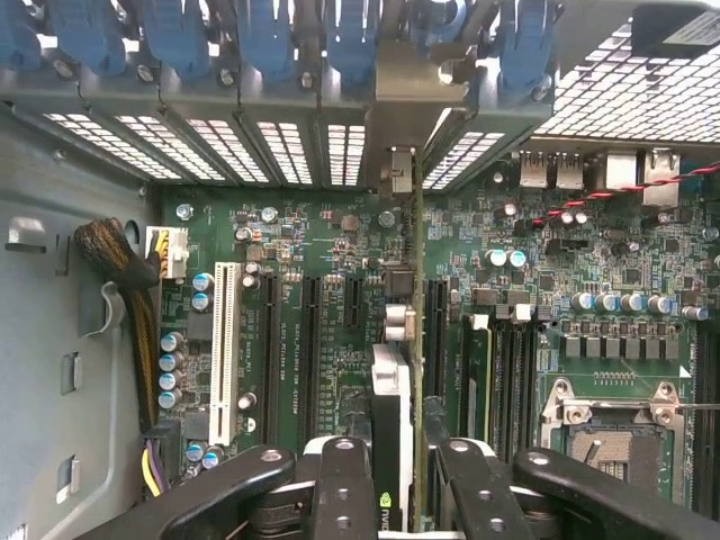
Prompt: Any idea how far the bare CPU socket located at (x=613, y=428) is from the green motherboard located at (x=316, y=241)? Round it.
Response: ~0.18 m.

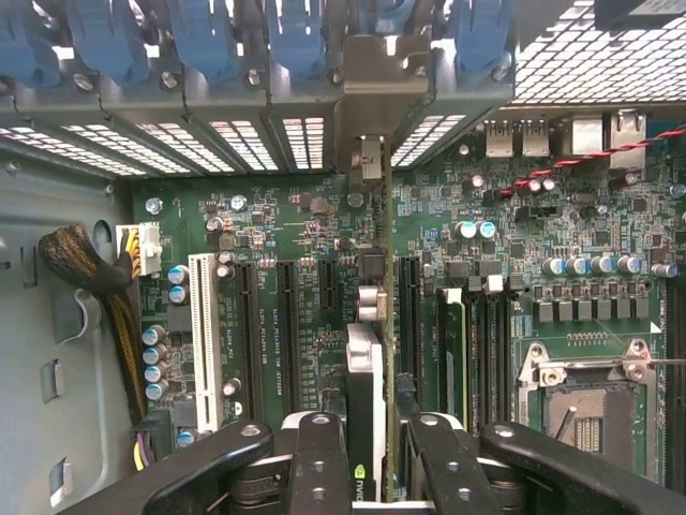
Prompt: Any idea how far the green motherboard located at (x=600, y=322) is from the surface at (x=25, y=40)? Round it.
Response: ~0.26 m.

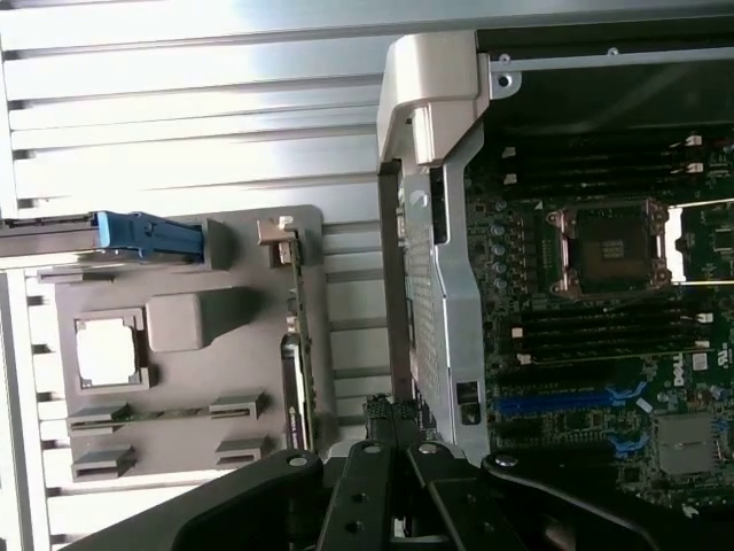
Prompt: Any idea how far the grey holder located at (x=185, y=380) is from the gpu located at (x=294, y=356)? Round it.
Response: ~0.13 m.

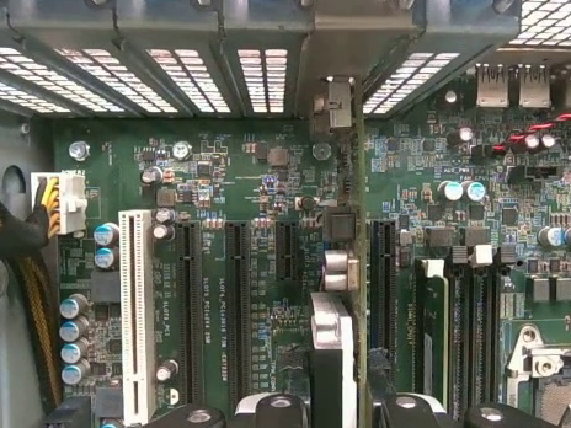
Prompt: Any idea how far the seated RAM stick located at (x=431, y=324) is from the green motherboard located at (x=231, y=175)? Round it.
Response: ~0.10 m.

